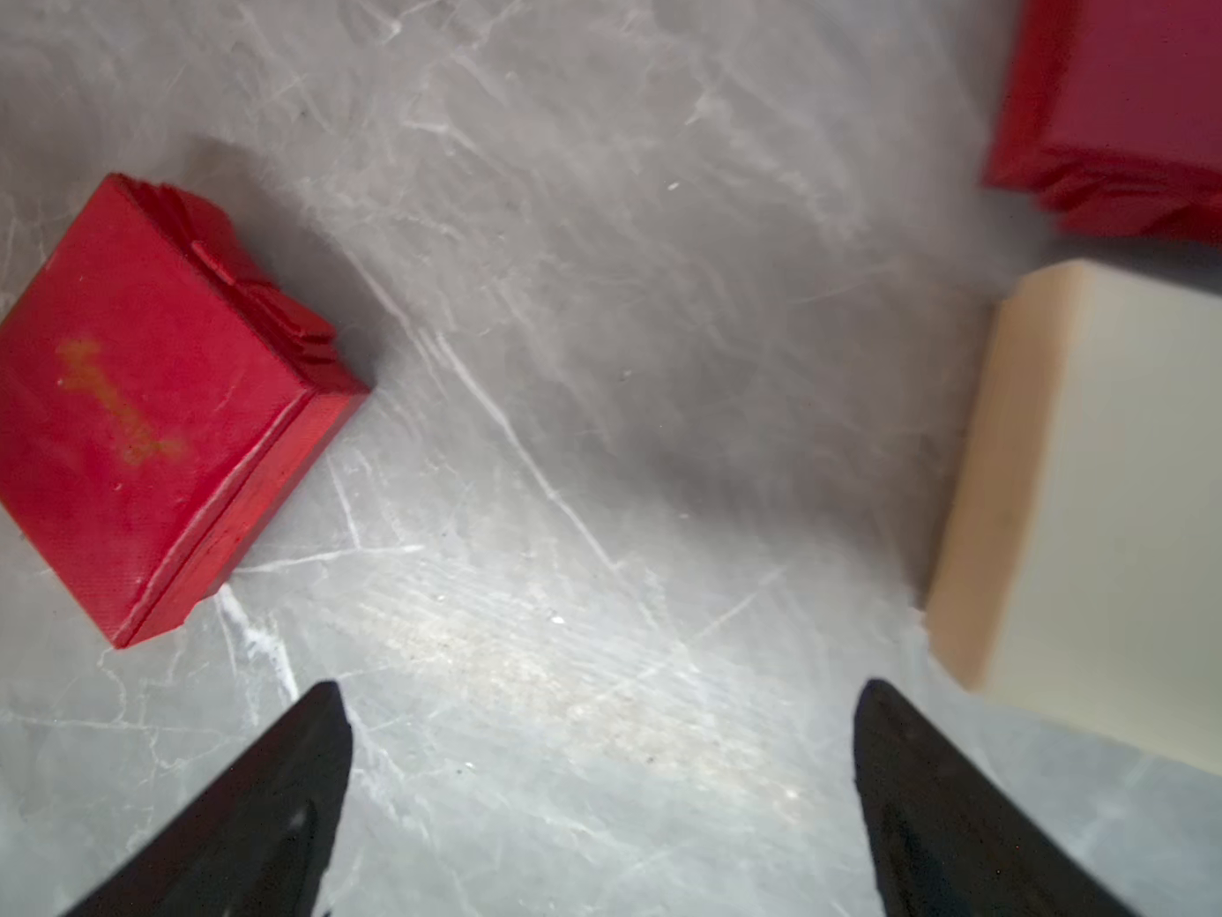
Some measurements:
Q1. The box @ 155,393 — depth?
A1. 15.6 cm.

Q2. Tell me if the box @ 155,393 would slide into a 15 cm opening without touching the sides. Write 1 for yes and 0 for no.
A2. 1

